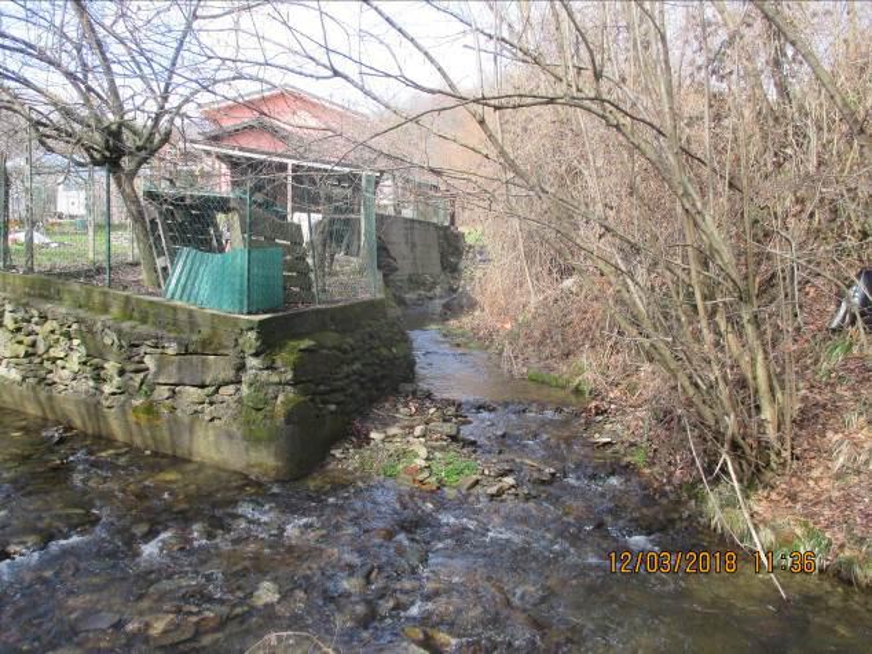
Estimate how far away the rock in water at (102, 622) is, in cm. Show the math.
Opposite edges: (77, 624), (121, 617)
Physical size ≈ 26.2 cm
Size in pixels = √((121 - 77)² + (624 - 617)²) = 45 px
Focal length ≈ 640 px
Distance from the camera = focal length · physical size / size in pixels = 640 · 26.2 / 45 = 372.6 cm
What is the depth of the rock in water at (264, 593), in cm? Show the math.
Opposite edges: (252, 596), (281, 596)
Physical size ≈ 18.7 cm
Size in pixels = 281 - 252 = 29 px
Distance from the camera = focal length · physical size / size in pixels = 640 · 18.7 / 29 = 412.7 cm
